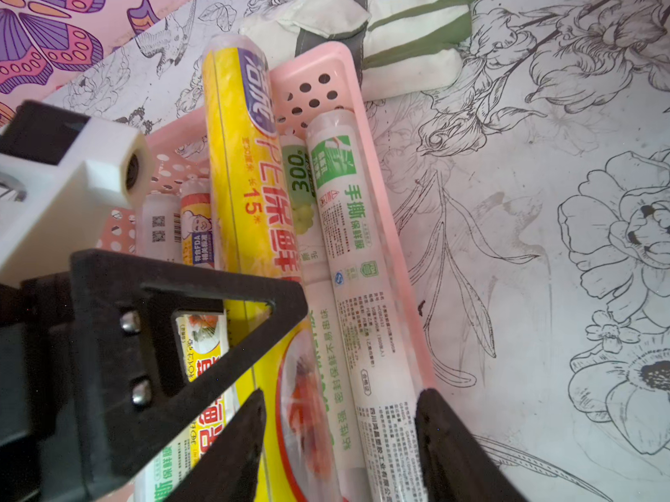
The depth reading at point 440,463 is 0.079 m.
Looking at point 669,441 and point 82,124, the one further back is point 669,441.
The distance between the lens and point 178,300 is 0.112 m.
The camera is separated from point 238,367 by 0.104 m.
